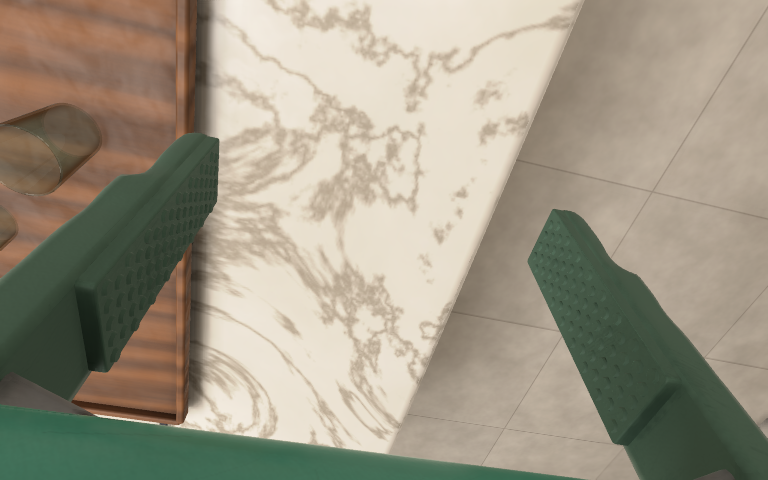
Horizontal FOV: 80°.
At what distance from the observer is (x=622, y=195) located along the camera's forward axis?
1397 mm

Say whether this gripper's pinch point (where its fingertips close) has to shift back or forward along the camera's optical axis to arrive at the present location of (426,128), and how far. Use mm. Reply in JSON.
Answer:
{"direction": "forward", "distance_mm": 334}

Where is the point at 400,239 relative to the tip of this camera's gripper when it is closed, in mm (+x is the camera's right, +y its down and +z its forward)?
(19, 11, 409)

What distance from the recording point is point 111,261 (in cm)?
8.0

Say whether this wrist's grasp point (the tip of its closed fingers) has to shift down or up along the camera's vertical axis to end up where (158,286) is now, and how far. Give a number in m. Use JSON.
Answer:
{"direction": "down", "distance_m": 0.022}

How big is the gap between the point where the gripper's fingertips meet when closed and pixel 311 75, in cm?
34.7

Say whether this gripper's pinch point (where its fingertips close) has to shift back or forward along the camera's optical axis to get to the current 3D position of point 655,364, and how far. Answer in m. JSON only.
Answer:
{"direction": "back", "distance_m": 0.054}

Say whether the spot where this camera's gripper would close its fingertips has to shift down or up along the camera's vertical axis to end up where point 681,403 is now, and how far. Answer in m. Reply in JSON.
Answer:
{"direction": "down", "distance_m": 0.043}

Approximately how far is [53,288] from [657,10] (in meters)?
1.399

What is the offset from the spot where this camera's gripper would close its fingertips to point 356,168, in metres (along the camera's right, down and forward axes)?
(-0.031, -0.068, 0.358)

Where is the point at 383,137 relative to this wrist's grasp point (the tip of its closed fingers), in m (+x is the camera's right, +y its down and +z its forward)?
(-0.001, -0.098, 0.339)

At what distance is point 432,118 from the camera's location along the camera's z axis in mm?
474

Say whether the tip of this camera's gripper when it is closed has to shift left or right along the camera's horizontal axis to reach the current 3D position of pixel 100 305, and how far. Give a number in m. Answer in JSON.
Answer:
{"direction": "left", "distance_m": 0.049}

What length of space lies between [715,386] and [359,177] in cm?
44.2

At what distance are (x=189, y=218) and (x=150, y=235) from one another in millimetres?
27

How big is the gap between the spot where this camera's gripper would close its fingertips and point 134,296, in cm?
7.8

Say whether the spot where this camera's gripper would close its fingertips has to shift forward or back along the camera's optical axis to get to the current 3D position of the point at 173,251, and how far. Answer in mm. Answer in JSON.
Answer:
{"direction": "back", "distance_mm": 35}

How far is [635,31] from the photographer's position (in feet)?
3.760

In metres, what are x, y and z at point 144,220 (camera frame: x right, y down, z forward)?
(-0.049, -0.004, 0.092)

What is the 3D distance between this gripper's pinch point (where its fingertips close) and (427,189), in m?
0.378
